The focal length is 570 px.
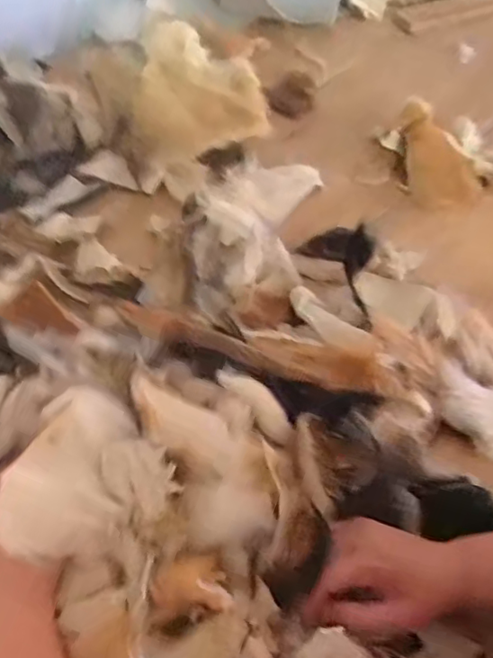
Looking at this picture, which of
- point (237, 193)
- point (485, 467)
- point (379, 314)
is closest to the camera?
point (485, 467)

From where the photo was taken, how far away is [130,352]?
0.45 meters

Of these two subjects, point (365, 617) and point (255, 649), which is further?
point (365, 617)

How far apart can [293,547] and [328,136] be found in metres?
0.58

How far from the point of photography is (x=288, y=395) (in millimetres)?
466

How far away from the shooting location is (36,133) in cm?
68.2

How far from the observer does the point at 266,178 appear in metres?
0.73

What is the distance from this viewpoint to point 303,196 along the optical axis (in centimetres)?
73.2

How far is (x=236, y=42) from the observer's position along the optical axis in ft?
2.84

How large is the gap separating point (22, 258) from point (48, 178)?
6.18 inches

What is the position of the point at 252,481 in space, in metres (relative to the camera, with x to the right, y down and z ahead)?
(0.003, 0.108, 0.388)

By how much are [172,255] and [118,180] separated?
144 millimetres

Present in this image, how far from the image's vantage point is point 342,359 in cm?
52.5

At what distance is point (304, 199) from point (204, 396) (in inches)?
13.94

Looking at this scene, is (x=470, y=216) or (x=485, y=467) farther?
(x=470, y=216)

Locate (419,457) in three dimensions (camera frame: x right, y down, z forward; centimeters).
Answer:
(14.9, 11.8, 51.0)

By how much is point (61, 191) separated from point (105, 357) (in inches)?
12.15

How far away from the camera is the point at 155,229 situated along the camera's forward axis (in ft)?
2.16

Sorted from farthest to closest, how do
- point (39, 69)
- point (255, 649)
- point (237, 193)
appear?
point (39, 69) > point (237, 193) > point (255, 649)

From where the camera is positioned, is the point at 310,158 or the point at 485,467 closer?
the point at 485,467

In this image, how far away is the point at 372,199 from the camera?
74.8 cm

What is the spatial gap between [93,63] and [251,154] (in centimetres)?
21.2

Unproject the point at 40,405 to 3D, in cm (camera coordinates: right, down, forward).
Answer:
(-16.4, 6.2, 43.3)
